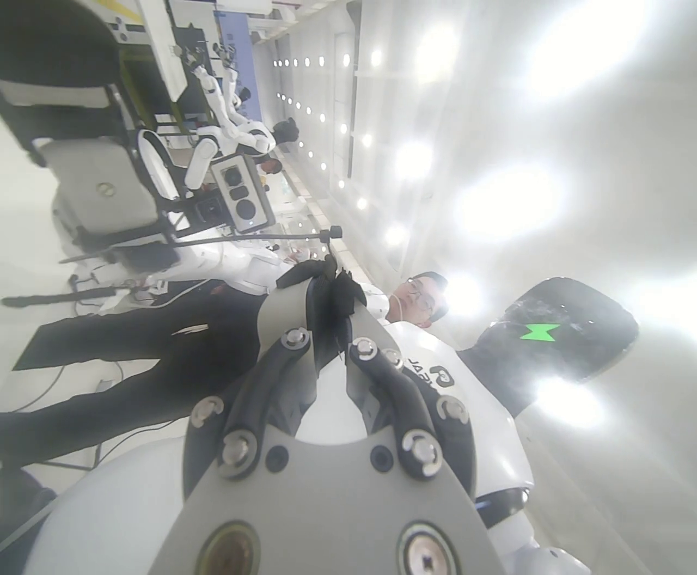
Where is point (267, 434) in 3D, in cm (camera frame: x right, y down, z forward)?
(-1.9, 4.1, 6.6)

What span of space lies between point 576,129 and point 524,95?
0.766 metres

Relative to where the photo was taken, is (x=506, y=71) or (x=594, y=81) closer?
(x=594, y=81)

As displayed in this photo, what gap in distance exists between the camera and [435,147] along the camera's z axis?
4.046 metres

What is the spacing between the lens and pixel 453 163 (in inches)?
151.49

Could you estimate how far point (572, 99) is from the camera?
258.2 centimetres

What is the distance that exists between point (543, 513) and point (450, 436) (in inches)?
210.72

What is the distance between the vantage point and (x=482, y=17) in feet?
10.130

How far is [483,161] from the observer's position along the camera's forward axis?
11.406ft

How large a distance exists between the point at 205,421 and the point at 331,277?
0.076 meters

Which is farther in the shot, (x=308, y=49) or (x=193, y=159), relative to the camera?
(x=308, y=49)

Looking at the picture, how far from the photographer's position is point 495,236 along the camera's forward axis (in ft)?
11.667

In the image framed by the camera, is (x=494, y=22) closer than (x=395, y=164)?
Yes

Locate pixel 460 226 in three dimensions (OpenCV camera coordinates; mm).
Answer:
(2053, -963, 3979)

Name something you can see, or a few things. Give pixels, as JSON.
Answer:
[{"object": "thin black zip tie", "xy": [327, 233]}]

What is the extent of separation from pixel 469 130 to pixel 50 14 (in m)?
4.541

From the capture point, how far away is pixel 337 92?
5.645 meters

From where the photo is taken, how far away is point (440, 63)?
363.1 cm
